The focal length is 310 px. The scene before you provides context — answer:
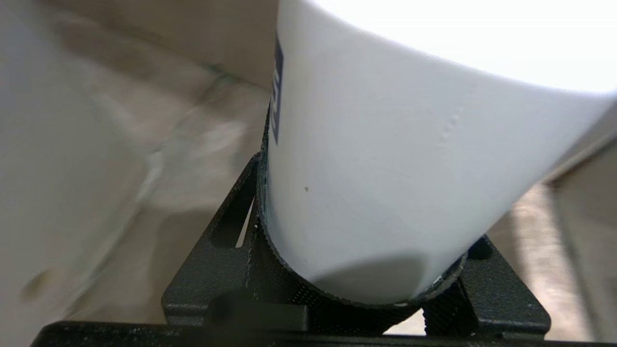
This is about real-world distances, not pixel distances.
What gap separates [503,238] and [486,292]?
253 mm

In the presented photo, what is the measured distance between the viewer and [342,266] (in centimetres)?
6.5

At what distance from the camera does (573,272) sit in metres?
0.237

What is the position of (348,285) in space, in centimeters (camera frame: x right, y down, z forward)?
(0.9, 2.6, 7.0)

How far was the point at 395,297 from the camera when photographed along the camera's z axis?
0.072 m

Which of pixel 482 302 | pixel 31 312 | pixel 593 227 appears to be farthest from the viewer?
pixel 593 227

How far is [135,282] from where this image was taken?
222 millimetres

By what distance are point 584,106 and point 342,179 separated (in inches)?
1.30

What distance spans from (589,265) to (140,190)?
14.37 inches

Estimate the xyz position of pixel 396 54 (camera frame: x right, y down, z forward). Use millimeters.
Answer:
(10, -14, 37)

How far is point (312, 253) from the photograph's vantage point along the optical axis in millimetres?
66

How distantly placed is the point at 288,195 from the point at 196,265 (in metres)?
0.031

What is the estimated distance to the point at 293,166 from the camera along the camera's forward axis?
57 millimetres

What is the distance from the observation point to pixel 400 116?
4.1 centimetres

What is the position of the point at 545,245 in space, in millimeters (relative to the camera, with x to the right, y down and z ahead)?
(198, 61, 255)

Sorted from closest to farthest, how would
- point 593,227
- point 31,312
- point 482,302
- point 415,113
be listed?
point 415,113 < point 482,302 < point 31,312 < point 593,227

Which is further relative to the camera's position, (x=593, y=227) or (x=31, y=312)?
(x=593, y=227)

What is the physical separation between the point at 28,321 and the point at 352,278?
203mm

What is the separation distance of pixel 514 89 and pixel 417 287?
4.9 centimetres

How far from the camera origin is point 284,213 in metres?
0.066

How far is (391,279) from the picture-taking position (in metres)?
0.066

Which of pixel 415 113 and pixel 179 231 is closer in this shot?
pixel 415 113

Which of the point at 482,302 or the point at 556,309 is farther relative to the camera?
the point at 556,309
